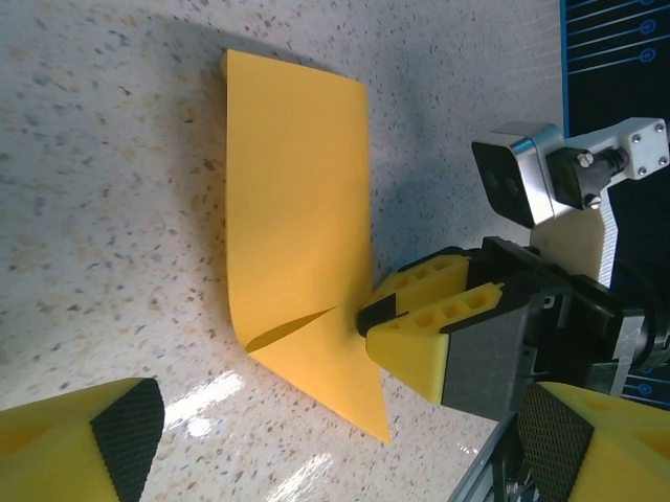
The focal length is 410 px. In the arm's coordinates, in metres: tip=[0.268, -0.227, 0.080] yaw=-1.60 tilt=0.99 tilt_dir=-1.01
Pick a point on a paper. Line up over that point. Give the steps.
Paper: at (296, 157)
Spot straight below the gripper: (178, 352)
Offset right in the picture ≈ 0.047 m
Offset up in the picture ≈ 0.074 m
Picture right, in the arm's axes = (cos(yaw), sin(yaw)) = (cos(-1.60), sin(-1.60)) = (-0.029, -1.000)
Picture up, in the arm's axes = (-sin(yaw), cos(yaw)) = (1.000, -0.029)
Move = offset right × picture right + offset up × picture up = 0.047 × (-0.029, -1.000) + 0.074 × (1.000, -0.029) = (0.073, -0.049) m
New position = tip + move = (0.268, -0.227) + (0.073, -0.049) = (0.341, -0.276) m
Length of the move = √(0.073² + (-0.049)²) = 0.088 m
Lined up before the move (within 0.02 m)? 0.088 ≥ 0.02, so no
